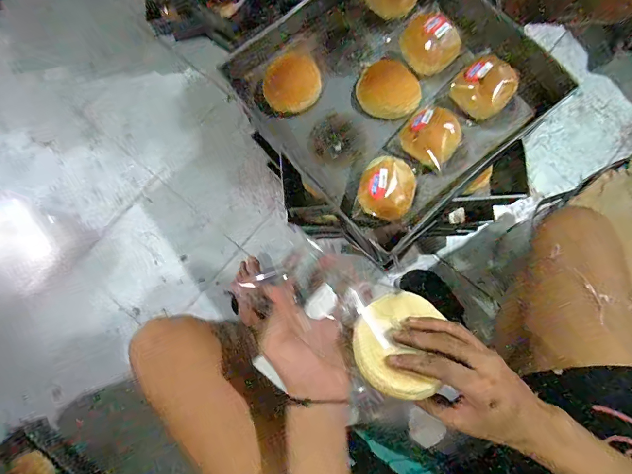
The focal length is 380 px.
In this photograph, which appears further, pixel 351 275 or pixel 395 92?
pixel 351 275

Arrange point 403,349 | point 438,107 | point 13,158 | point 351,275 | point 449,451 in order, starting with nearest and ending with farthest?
point 403,349
point 449,451
point 438,107
point 351,275
point 13,158

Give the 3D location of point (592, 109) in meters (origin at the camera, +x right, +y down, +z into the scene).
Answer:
(0.785, -0.361, 1.045)

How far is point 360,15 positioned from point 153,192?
0.71 meters

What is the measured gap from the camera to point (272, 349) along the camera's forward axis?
0.35 metres

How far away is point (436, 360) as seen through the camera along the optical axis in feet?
1.11

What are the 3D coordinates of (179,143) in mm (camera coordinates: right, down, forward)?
(-390, -269, 1093)

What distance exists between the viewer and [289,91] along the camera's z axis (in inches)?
25.38

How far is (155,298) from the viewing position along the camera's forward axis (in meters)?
0.99

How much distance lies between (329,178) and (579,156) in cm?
81.7

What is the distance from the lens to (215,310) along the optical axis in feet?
3.21

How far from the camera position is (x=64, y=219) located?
1.02 m

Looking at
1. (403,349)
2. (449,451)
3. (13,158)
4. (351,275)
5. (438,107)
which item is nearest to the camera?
(403,349)

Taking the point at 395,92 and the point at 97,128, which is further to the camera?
the point at 97,128

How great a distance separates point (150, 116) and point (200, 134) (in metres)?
0.18

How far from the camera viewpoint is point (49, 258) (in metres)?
0.98

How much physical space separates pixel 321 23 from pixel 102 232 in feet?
2.52

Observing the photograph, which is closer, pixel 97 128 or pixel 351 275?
pixel 351 275

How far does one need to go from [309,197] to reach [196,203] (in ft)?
1.71

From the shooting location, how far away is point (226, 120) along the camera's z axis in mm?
1062

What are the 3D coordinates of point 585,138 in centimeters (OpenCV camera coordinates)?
(75.2, -27.6, 103.0)

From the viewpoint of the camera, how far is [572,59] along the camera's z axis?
1058mm

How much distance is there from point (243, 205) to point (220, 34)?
0.52m
